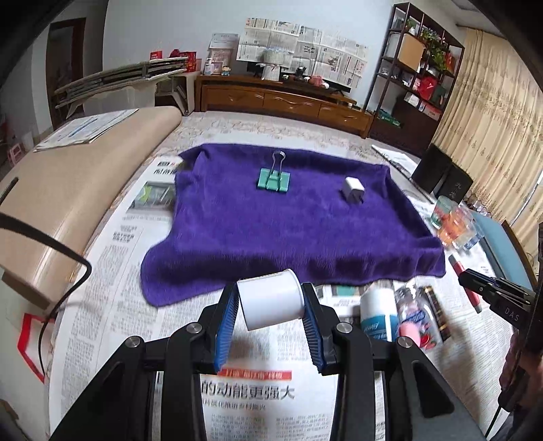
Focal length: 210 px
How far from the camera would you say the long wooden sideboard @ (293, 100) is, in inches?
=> Roughly 66.6 inches.
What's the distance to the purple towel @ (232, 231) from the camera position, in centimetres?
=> About 22.2 centimetres from the camera.
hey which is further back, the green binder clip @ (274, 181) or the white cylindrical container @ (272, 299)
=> The green binder clip, it's more distant.
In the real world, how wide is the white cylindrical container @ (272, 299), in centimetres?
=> That'd be about 3.4 centimetres.
